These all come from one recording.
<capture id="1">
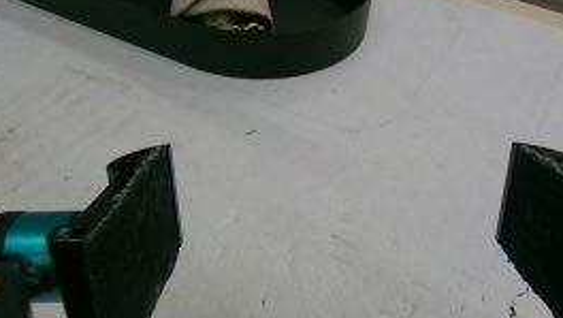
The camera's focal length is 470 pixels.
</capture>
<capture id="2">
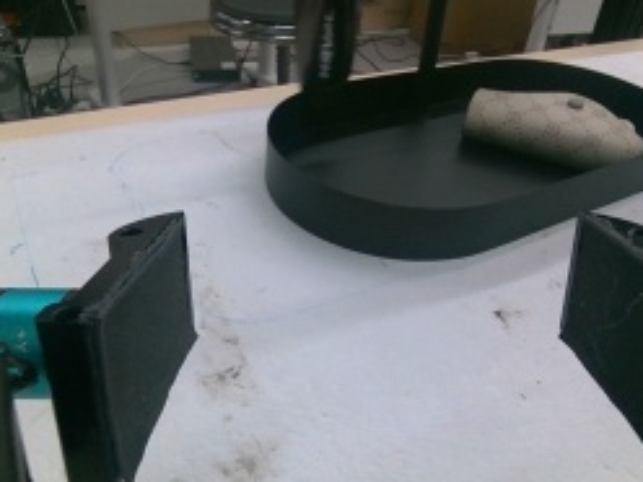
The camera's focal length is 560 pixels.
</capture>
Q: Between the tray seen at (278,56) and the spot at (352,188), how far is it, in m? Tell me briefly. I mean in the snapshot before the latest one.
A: Best guess: 0.095 m.
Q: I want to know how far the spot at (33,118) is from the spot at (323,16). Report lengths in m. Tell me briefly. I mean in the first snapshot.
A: Looks like 0.198 m.
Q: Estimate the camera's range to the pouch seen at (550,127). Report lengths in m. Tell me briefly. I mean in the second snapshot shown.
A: About 0.346 m.
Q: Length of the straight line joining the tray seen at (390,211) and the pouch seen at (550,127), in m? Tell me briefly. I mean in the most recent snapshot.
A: Straight line: 0.154 m.
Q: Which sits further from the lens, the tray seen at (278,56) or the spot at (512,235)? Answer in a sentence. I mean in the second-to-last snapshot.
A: The tray seen at (278,56) is the farther one.
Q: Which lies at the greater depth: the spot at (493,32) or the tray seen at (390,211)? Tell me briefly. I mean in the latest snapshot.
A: The spot at (493,32), by depth.
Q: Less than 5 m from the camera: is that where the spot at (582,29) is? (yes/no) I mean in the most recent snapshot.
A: yes
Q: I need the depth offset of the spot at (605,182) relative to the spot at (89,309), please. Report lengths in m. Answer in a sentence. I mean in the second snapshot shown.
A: The spot at (605,182) sits 0.239 m further back.
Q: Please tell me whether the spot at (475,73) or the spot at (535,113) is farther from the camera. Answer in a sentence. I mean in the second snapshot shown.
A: That would be the spot at (475,73).
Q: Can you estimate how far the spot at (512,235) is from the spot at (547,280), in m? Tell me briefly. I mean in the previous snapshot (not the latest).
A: roughly 0.015 m
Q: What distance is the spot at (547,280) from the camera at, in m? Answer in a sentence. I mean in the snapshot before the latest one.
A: Its depth is about 0.090 m.
